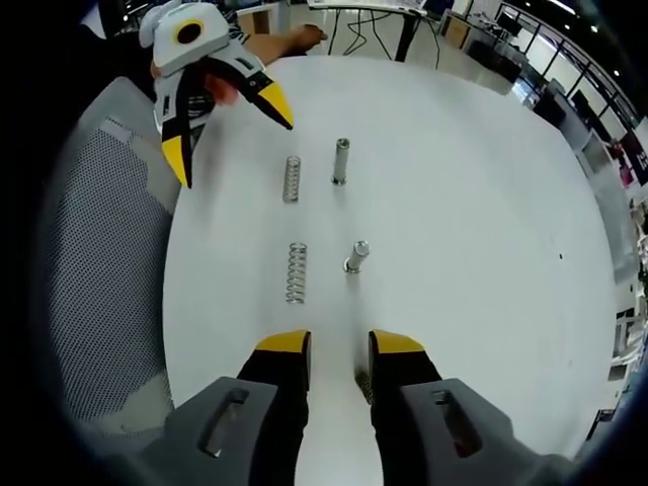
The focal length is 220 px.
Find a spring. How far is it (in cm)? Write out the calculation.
Pixel: (296, 289)
Edge pixels: (295, 303), (297, 243)
Size in the image = √((297 − 295)² + (303 − 243)²) = 60 px
Physical size ≈ 5.5 cm
Distance from the camera = focal length × physical size ÷ size in the image = 220 × 5.5 ÷ 60 = 20.2 cm
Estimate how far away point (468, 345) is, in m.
0.169
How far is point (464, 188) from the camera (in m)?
0.235
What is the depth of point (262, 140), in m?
0.246
